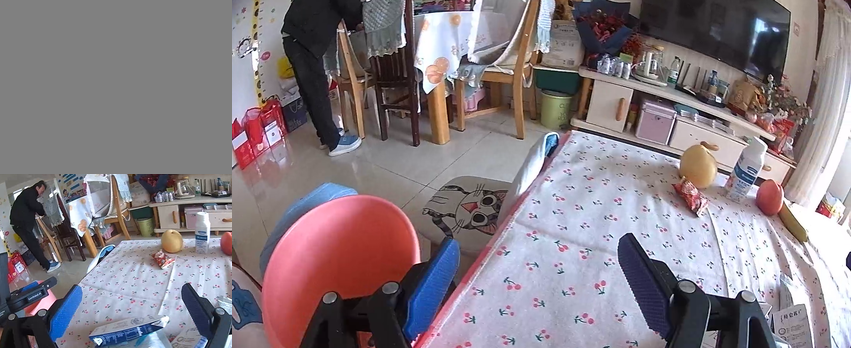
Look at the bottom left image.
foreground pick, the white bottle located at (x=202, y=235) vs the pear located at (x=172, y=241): white bottle
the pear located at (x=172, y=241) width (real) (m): 0.076
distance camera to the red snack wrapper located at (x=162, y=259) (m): 0.395
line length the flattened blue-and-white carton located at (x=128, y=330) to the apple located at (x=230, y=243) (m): 0.374
